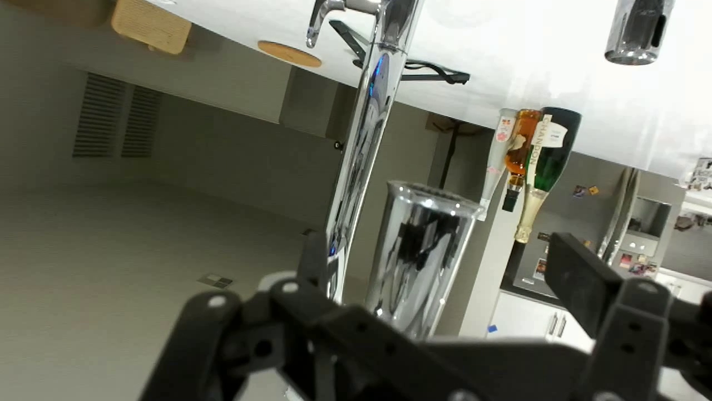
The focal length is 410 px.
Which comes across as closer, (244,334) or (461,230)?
(244,334)

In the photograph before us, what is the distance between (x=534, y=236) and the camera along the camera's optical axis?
10.379 ft

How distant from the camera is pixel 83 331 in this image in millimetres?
2732

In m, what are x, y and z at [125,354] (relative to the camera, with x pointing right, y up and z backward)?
(-1.495, -0.982, -2.623)

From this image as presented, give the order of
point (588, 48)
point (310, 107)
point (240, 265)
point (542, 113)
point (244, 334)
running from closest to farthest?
1. point (244, 334)
2. point (588, 48)
3. point (542, 113)
4. point (240, 265)
5. point (310, 107)

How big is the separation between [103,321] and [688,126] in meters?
3.394

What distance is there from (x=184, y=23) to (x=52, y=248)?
8.116 feet

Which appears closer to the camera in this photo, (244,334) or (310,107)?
(244,334)

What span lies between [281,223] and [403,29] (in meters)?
6.563

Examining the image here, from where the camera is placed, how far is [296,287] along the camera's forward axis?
11.5cm

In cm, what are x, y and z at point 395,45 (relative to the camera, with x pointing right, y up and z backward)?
(3.3, 14.2, -37.2)

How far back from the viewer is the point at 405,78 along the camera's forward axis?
36.33 inches

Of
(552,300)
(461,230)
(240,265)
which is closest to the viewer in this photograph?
(461,230)

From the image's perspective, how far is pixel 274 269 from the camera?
482.6cm

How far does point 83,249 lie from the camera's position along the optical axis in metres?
3.929

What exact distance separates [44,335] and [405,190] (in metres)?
3.250

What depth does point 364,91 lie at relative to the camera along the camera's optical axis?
377 mm

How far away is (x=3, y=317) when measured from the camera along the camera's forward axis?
264.3 centimetres

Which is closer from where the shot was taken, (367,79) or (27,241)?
(367,79)

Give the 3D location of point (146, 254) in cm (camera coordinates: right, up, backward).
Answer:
(-219.2, -54.5, -421.8)

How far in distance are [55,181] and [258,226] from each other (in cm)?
279.0

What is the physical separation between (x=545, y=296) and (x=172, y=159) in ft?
21.527

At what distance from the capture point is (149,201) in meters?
6.016
